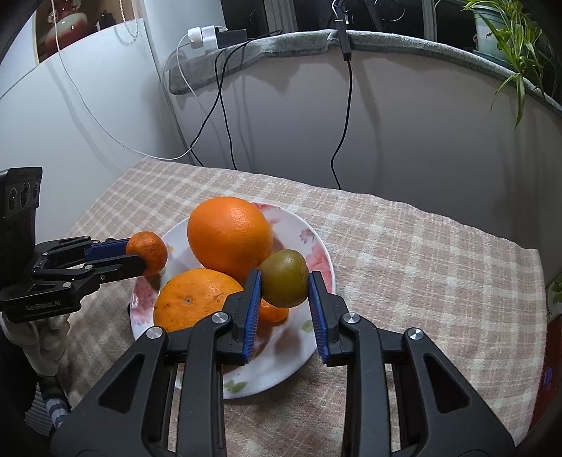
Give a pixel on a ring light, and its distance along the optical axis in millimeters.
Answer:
This photo doesn't show any ring light.
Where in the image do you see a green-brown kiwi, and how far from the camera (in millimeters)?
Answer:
(285, 278), 114 millimeters
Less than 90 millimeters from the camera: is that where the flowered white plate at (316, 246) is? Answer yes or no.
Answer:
no
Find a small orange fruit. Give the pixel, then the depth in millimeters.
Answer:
(274, 313), 145 millimeters
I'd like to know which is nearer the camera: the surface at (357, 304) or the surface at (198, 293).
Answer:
the surface at (198, 293)
